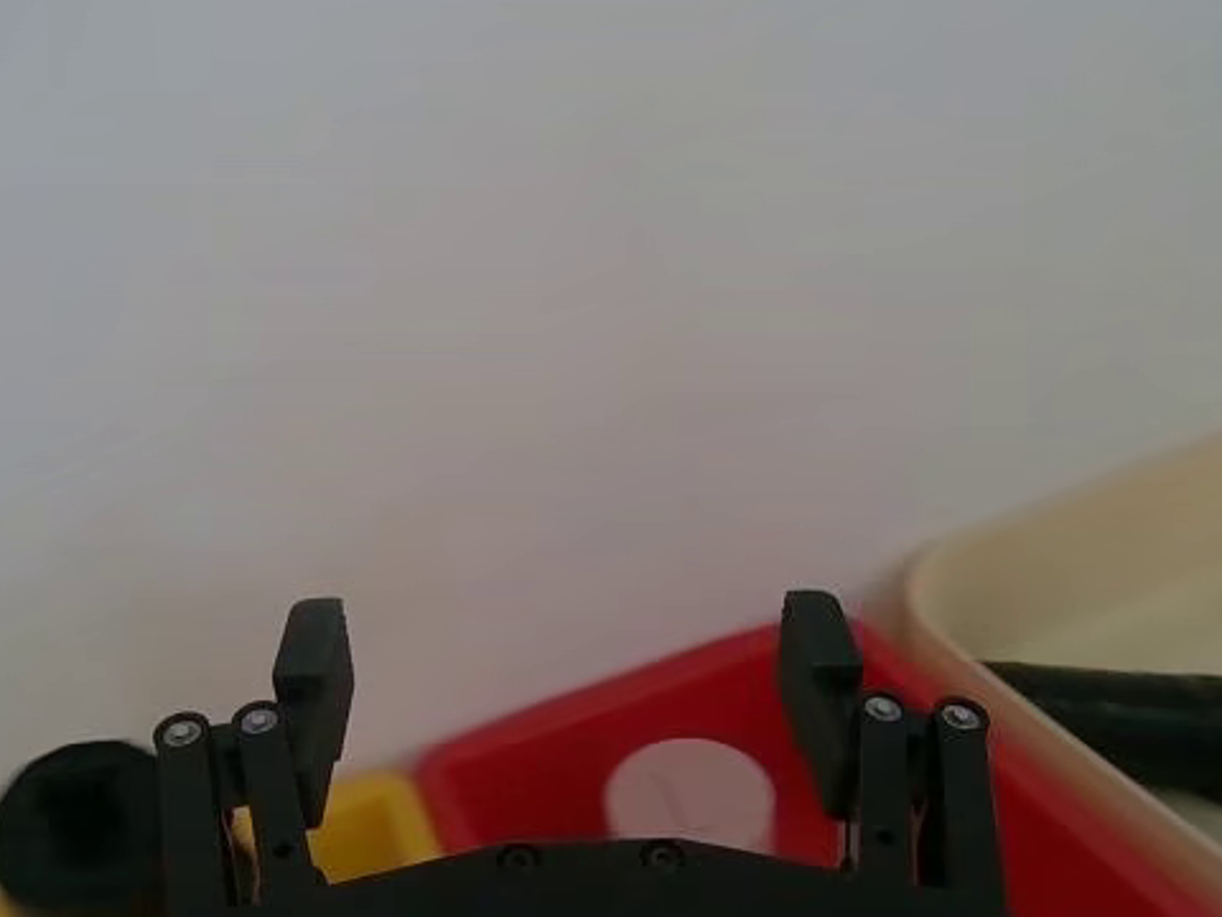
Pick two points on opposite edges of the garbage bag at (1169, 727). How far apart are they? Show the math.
True span ≈ 4.4 cm
Edges: (1166, 787), (1173, 675)
Apparent span = sqrt((1173 - 1166)^2 + (787 - 675)^2) = 112 px
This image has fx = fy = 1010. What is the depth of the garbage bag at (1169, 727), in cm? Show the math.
Distance = focal length * true span / apparent span = 1010 * 4.4 / 112 = 39.7 cm
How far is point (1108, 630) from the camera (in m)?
0.48
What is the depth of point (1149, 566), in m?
0.48
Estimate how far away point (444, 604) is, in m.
0.32
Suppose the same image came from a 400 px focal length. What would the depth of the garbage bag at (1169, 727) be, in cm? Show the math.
Distance = focal length * true span / apparent span = 400 * 4.4 / 112 = 15.7 cm
